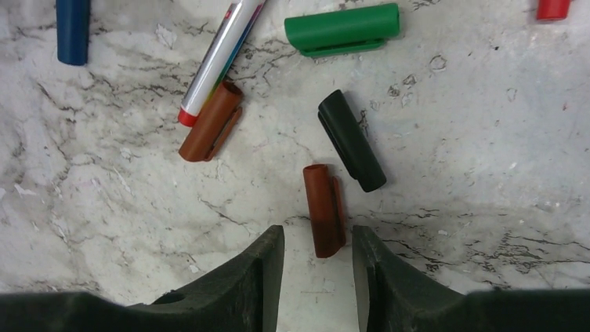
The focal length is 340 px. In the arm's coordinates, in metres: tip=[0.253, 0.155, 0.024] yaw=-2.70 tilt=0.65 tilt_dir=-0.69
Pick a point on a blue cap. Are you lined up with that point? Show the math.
Blue cap: pixel (70, 46)
Going straight down, the gripper lands at: (321, 230)
Offset right in the image ≈ -0.125 m
Offset up in the image ≈ 0.080 m
Image right, in the arm's axes = (cos(yaw), sin(yaw)) = (cos(-2.70), sin(-2.70)) = (-0.904, -0.427)
Image up, in the arm's axes = (-sin(yaw), cos(yaw)) = (0.427, -0.904)
Move = offset right × image right + offset up × image up = -0.125 × (-0.904, -0.427) + 0.080 × (0.427, -0.904) = (0.147, -0.019) m
Target = tip + move = (0.253, 0.155) + (0.147, -0.019) = (0.400, 0.136) m
Distance to move = √(0.147² + (-0.019)²) = 0.148 m
Lined up (within 0.02 m)? 0.148 ≥ 0.02, so no
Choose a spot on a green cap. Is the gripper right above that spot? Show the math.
Green cap: pixel (342, 31)
Going straight down, the gripper lands at: (321, 230)
Offset right in the image ≈ 0.010 m
Offset up in the image ≈ 0.080 m
Image right, in the arm's axes = (cos(yaw), sin(yaw)) = (cos(-2.70), sin(-2.70)) = (-0.904, -0.427)
Image up, in the arm's axes = (-sin(yaw), cos(yaw)) = (0.427, -0.904)
Move = offset right × image right + offset up × image up = 0.010 × (-0.904, -0.427) + 0.080 × (0.427, -0.904) = (0.025, -0.077) m
Target = tip + move = (0.253, 0.155) + (0.025, -0.077) = (0.278, 0.078) m
Distance to move = √(0.025² + (-0.077)²) = 0.081 m
Lined up (within 0.02 m)? 0.081 ≥ 0.02, so no
